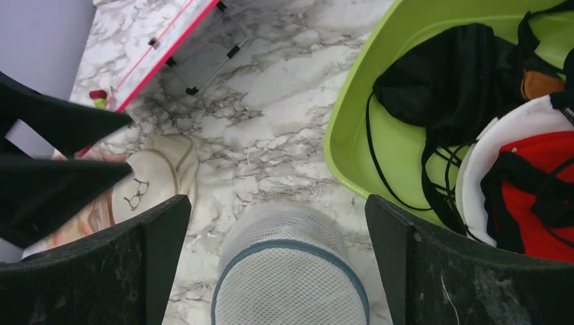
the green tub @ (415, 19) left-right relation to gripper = right
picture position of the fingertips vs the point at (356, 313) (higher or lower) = higher
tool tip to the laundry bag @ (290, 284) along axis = 1cm
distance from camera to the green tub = 37cm
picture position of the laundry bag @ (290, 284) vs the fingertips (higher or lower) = lower
